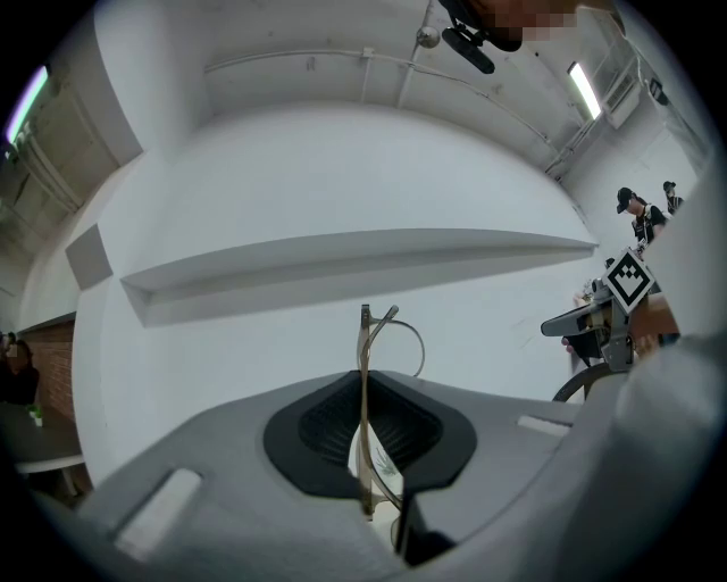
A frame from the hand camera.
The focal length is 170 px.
What's the z-distance of the surface at x=361, y=174 from the camera?
(a) 0.939 m
(b) 0.275 m
(c) 0.414 m
(d) 0.624 m
d
distance camera the surface at x=364, y=249
(a) 0.616 m
(b) 1.310 m
a
Determine the distance from the surface at x=361, y=174 to the surface at x=207, y=269.
(a) 0.379 m
(b) 1.236 m
(c) 0.685 m
c
Let me know whether the surface at x=400, y=352 is farther from the camera than 0.4 m.
(a) Yes
(b) No
a
what is distance between the surface at x=364, y=249 and the surface at x=411, y=159
(a) 1.198 m
(b) 0.603 m
(c) 0.303 m
b
quick q: the surface at x=429, y=283 under 0.33 m from the cam?
(a) No
(b) Yes
a
